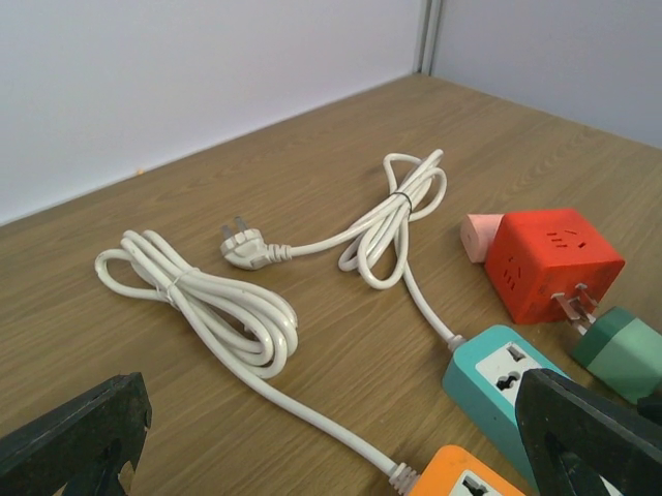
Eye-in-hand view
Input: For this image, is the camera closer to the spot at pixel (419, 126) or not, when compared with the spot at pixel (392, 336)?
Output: No
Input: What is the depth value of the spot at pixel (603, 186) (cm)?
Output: Its depth is about 43.2 centimetres.
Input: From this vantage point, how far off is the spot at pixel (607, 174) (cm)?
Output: About 45.1 centimetres.
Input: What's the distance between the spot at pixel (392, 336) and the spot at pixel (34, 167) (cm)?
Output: I'd say 37.2 centimetres.
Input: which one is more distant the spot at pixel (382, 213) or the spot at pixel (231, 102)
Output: The spot at pixel (231, 102), it's more distant.
